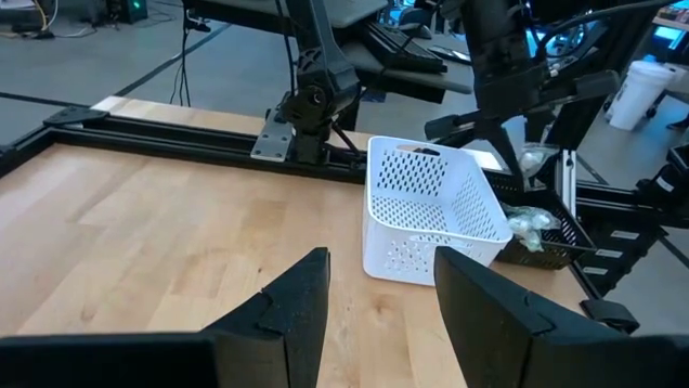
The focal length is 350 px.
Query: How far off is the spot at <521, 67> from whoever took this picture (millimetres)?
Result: 336 millimetres.
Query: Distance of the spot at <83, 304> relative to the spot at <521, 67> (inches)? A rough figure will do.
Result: 18 inches.
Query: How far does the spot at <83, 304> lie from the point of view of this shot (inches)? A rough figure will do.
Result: 12 inches.
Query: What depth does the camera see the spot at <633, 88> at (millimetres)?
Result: 3287 millimetres.
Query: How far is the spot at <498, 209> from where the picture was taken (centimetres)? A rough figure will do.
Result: 38 centimetres.
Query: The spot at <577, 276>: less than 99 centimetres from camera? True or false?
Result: True.
